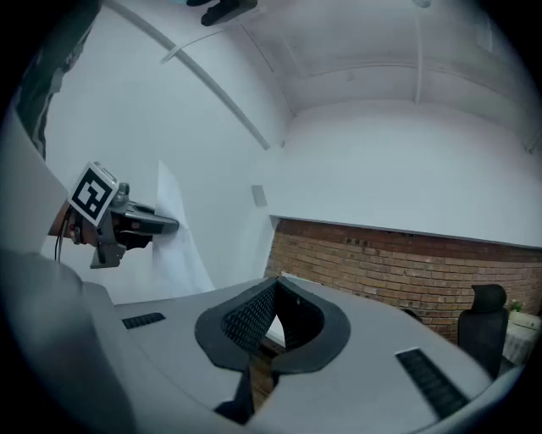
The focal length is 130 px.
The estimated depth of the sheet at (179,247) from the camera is 219 mm.
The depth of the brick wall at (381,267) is 756 mm.
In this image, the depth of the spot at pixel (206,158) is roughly 839 mm.
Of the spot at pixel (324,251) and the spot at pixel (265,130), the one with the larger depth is the spot at pixel (265,130).
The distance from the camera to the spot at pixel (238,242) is 1128 mm.
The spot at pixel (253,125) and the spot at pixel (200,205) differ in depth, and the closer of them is the spot at pixel (200,205).
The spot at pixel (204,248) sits 876 mm from the camera.
